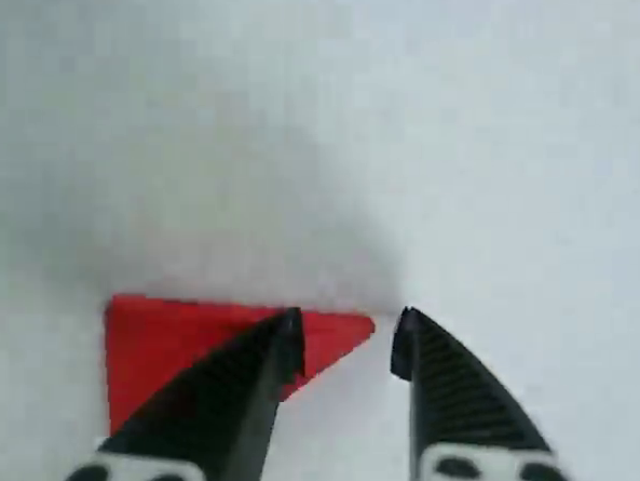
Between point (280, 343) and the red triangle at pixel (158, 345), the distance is 4.1 cm.
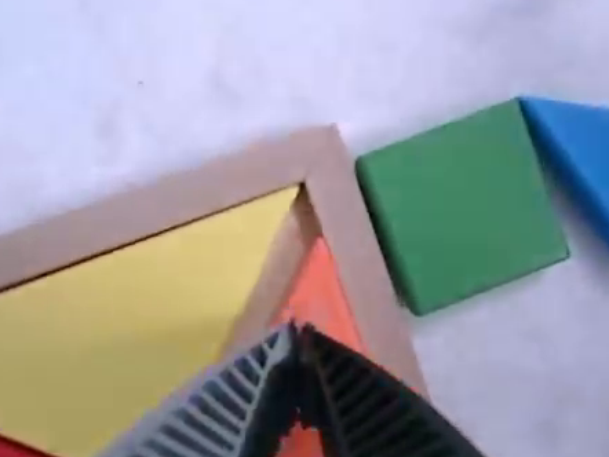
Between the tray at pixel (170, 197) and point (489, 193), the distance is 6.2 cm.
